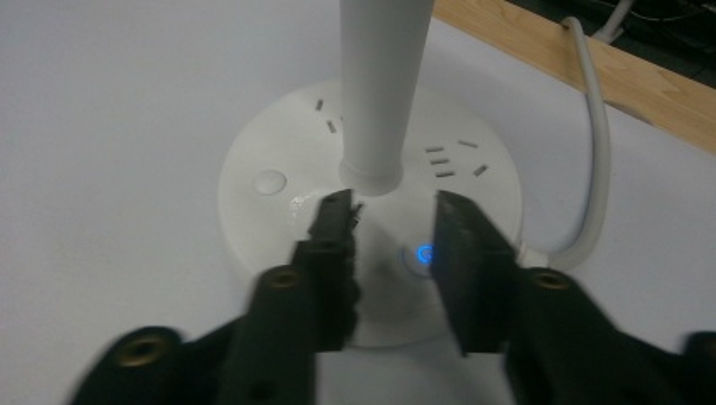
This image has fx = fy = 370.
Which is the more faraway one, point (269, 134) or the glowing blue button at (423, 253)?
point (269, 134)
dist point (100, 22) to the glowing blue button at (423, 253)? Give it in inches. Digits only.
10.4
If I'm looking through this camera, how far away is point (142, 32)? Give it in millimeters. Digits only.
237
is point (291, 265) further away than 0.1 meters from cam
No.
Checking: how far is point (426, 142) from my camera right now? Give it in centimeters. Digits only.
15.0
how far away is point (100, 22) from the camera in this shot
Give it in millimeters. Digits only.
242
